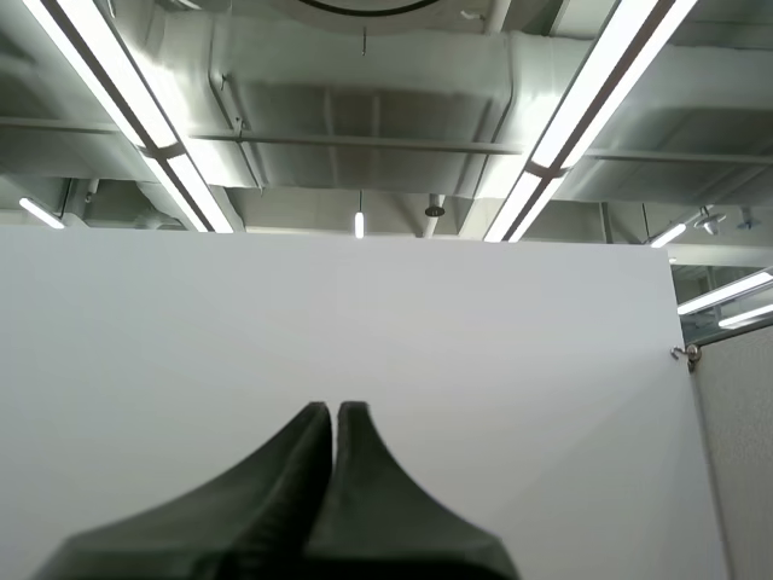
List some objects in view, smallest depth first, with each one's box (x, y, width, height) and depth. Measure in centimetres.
metal clamp: [670, 344, 32, 29]; 56.4 cm
white partition panel: [0, 228, 726, 352]; 58.6 cm
fluorescent ceiling light: [533, 0, 125, 167]; 142.8 cm
fluorescent ceiling light: [24, 0, 117, 145]; 168.6 cm
fluorescent ceiling light: [57, 0, 121, 149]; 210.5 cm
fluorescent ceiling light: [484, 172, 58, 70]; 225.7 cm
fluorescent ceiling light: [168, 155, 65, 78]; 239.1 cm
fluorescent ceiling light: [143, 157, 65, 75]; 243.2 cm
fluorescent ceiling light: [508, 178, 56, 65]; 257.6 cm
ceiling spotlight: [693, 208, 33, 28]; 265.7 cm
ceiling spotlight: [737, 207, 24, 23]; 268.9 cm
fluorescent ceiling light: [650, 224, 36, 25]; 287.9 cm
fluorescent ceiling light: [19, 198, 46, 32]; 307.1 cm
ceiling spotlight: [425, 195, 21, 23]; 307.4 cm
fluorescent ceiling light: [678, 272, 95, 43]; 314.0 cm

